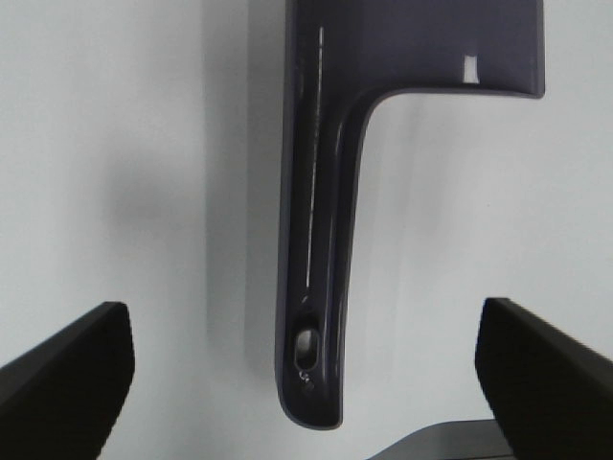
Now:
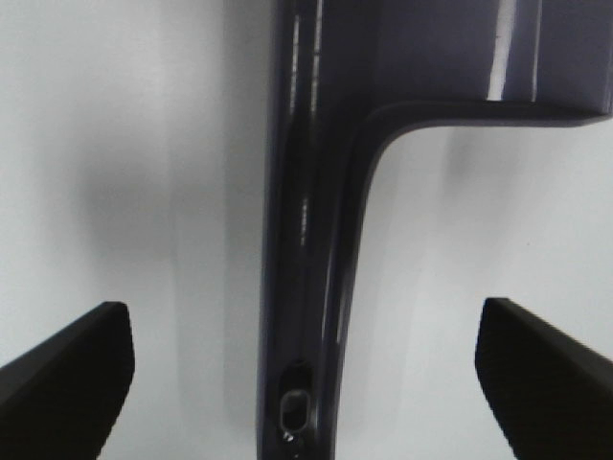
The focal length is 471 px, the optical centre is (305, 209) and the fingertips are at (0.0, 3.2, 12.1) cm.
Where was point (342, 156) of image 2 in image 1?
[340, 130]
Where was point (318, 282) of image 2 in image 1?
[320, 236]
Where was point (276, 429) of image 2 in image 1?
[290, 368]
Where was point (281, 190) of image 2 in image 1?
[291, 157]
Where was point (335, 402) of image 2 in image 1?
[339, 347]
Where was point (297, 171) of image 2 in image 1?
[305, 141]
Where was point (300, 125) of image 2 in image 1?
[308, 102]
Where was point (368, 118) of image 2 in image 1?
[357, 97]
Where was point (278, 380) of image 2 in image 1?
[291, 323]
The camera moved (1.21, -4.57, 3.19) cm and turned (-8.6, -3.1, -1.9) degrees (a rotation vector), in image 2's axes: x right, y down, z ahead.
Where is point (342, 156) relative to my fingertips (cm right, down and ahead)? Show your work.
In image 1: (340, 130)
Lens distortion: small
Corrected for the turn = (340, 130) rotated by (8.6, 3.1, 1.9) degrees = (372, 56)
Shift in y = 56 − 156 = -100 px
Pixels from centre = 56 − 209 = -153 px
Depth = (focal length × move down − pixels from centre × move ahead) / shift = (471 × (-4.57) − (-153) × 3.19) / (-100) = (-2152.47 − (-488.07)) / (-100) = -1664.4 / (-100) = 16.6 cm
Right of the camera = (x − centre x) × depth / focal length = (342 − 305) × 16.6 / 471 = 1.3 cm
Down from the camera = (y − centre y) × depth / focal length = (156 − 209) × 16.6 / 471 = -1.9 cm
From the fingertips = (right, down, depth) − fingertips = (1.3, -1.9, 16.6) − (0.0, 3.2, 12.1) = (1.3, -5.1, 4.5) cm
Would the fingertips close on that exact spot? no
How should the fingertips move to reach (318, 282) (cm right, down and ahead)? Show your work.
In image 1: (320, 236)
Lens distortion: small
Corrected for the turn = (320, 236) rotated by (8.6, 3.1, 1.9) degrees = (346, 166)
Shift in y = 166 − 282 = -116 px
Pixels from centre = 166 − 209 = -43 px
Depth = (focal length × move down − pixels from centre × move ahead) / shift = (471 × (-4.57) − (-43) × 3.19) / (-116) = (-2152.47 − (-137.17)) / (-116) = -2015.3 / (-116) = 17.4 cm
Right of the camera = (x − centre x) × depth / focal length = (318 − 305) × 17.4 / 471 = 0.5 cm
Down from the camera = (y − centre y) × depth / focal length = (282 − 209) × 17.4 / 471 = 2.7 cm
From the fingertips = (right, down, depth) − fingertips = (0.5, 2.7, 17.4) − (0.0, 3.2, 12.1) = (0.5, -0.5, 5.3) cm
Would the fingertips close on that exact spot? no
